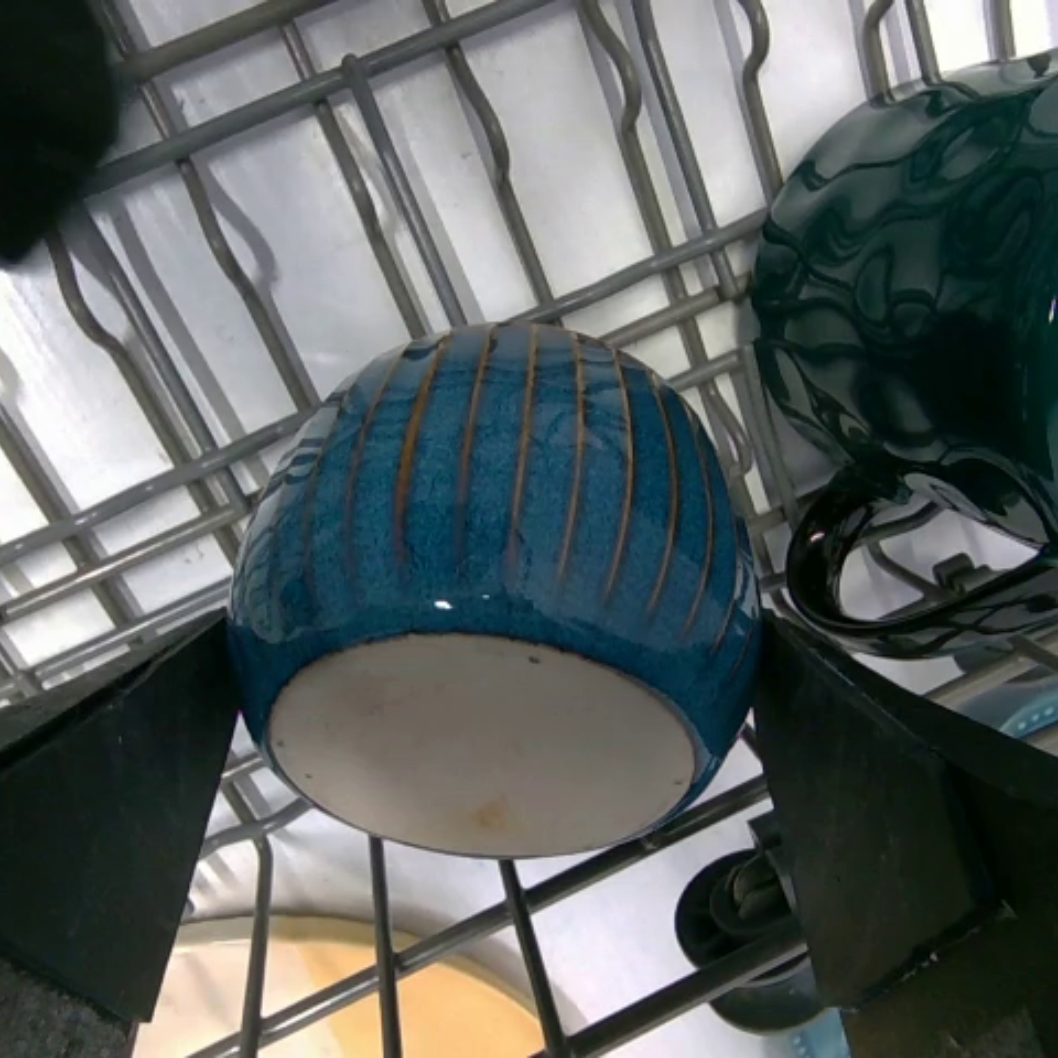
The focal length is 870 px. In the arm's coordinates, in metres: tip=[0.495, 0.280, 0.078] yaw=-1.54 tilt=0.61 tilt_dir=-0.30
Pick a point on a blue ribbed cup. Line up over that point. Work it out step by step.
Blue ribbed cup: at (497, 530)
Going straight down, the gripper lands at: (493, 631)
Gap right in the image ≈ -0.005 m
Gap up in the image ≈ 0.028 m
Image right, in the arm's axes = (cos(yaw), sin(yaw)) = (cos(-1.54), sin(-1.54)) = (0.031, -1.000)
Image up, in the arm's axes = (-sin(yaw), cos(yaw)) = (1.000, 0.031)
Move = gap right × image right + gap up × image up = -0.005 × (0.031, -1.000) + 0.028 × (1.000, 0.031) = (0.028, 0.006) m
New position = tip + move = (0.495, 0.280) + (0.028, 0.006) = (0.523, 0.286) m
Length of the move = √(0.028² + 0.006²) = 0.029 m
Lined up to begin with (within 0.02 m)? 0.029 ≥ 0.02, so no
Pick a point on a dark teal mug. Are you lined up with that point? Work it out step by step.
Dark teal mug: at (948, 243)
Going straight down, the gripper lands at: (493, 631)
Gap right in the image ≈ 0.073 m
Gap up in the image ≈ 0.064 m
Image right, in the arm's axes = (cos(yaw), sin(yaw)) = (cos(-1.54), sin(-1.54)) = (0.031, -1.000)
Image up, in the arm's axes = (-sin(yaw), cos(yaw)) = (1.000, 0.031)
Move = gap right × image right + gap up × image up = 0.073 × (0.031, -1.000) + 0.064 × (1.000, 0.031) = (0.066, -0.071) m
New position = tip + move = (0.495, 0.280) + (0.066, -0.071) = (0.561, 0.209) m
Length of the move = √(0.066² + (-0.071)²) = 0.097 m
Lined up (within 0.02 m)? 0.097 ≥ 0.02, so no
